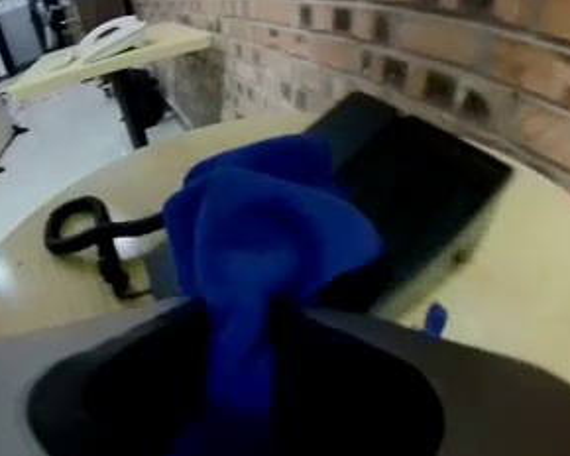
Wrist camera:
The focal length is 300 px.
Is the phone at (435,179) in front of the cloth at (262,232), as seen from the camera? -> no
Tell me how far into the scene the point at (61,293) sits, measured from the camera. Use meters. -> 0.196 meters
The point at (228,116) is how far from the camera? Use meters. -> 1.040 meters
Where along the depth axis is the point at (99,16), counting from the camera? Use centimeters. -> 171.0 centimeters
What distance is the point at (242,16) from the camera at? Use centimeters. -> 63.2 centimeters
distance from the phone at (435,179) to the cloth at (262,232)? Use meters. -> 0.096 meters
